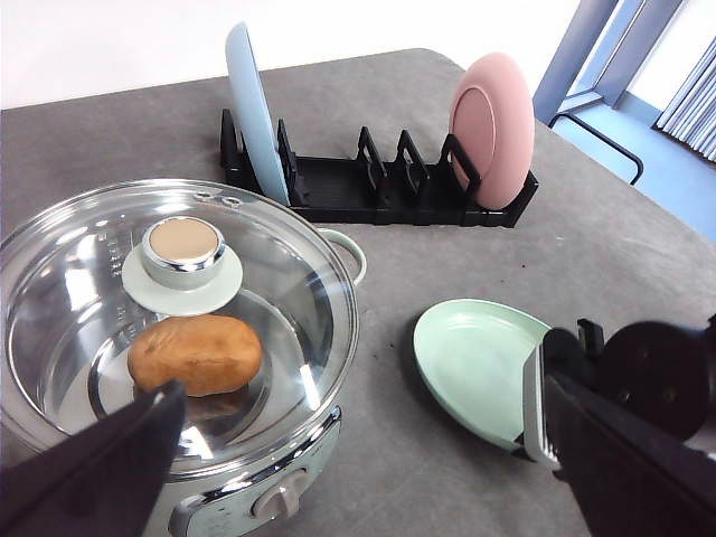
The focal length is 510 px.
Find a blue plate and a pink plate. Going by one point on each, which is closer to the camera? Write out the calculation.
Blue plate: pixel (254, 112), depth ≈ 50.7 cm
Pink plate: pixel (491, 129), depth ≈ 62.5 cm
Depths: 50.7 < 62.5
Closer: blue plate
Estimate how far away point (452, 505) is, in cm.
43.8
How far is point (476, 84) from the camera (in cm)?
64.7
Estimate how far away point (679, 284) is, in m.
0.751
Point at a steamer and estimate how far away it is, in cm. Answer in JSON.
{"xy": [180, 359], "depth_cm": 36.1}
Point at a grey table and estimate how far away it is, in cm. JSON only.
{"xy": [392, 482], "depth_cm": 43.7}
